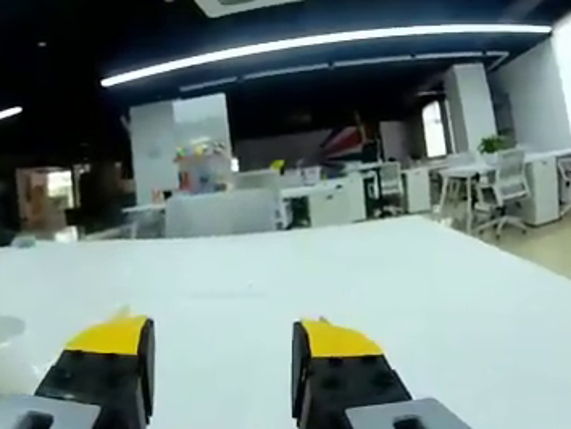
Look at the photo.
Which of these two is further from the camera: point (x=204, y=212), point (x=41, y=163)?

point (x=41, y=163)

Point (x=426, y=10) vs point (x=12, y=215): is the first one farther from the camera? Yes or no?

no

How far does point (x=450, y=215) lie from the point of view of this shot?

4.23 m

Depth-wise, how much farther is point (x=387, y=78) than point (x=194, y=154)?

1.11 m

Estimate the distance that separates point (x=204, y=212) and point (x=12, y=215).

4.83 m

